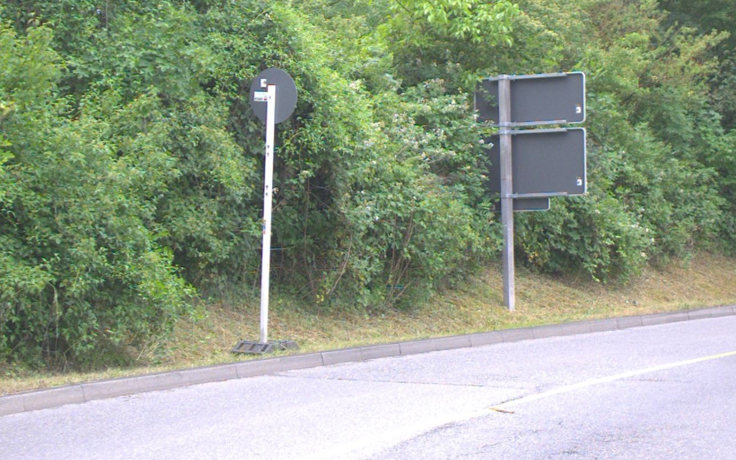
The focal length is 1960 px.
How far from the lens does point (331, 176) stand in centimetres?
2609

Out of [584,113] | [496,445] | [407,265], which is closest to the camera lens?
[496,445]

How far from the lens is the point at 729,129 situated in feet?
130

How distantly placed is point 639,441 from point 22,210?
670cm

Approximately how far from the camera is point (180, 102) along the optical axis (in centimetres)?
2223

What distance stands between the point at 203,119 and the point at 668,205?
52.5 ft

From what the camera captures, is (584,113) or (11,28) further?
(584,113)

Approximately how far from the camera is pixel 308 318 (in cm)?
2440

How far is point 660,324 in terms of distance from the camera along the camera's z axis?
1150 inches

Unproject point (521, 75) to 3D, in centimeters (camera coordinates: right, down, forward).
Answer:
(233, -233, 2985)

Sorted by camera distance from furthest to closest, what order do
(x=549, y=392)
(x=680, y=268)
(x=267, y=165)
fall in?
(x=680, y=268) > (x=267, y=165) > (x=549, y=392)

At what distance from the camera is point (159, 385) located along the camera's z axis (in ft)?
56.1

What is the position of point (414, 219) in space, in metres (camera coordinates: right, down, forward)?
(0.65, -0.14, 27.29)

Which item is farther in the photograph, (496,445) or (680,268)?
(680,268)

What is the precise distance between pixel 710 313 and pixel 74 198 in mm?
15579

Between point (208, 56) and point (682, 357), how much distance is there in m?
6.63

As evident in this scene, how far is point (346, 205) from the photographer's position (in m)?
25.0

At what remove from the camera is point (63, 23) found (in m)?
21.3

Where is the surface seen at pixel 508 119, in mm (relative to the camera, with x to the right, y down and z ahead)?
(2100, -1653, 29576)

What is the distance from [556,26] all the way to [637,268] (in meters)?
5.27

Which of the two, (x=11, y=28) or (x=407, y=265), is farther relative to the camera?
(x=407, y=265)

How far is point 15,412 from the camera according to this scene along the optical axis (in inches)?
578

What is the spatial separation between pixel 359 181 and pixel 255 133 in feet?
4.85
